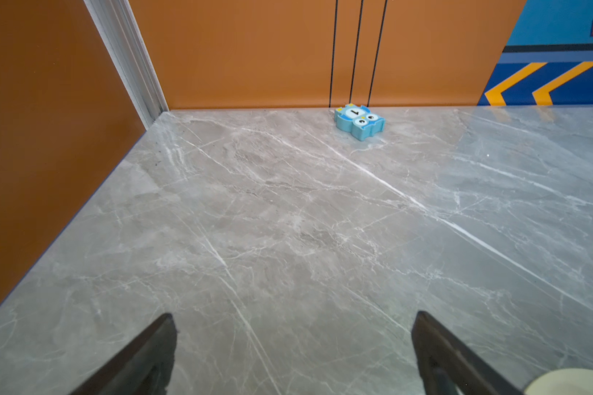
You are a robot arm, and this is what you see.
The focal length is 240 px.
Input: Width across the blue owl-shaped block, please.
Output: Approximately 0.075 metres.
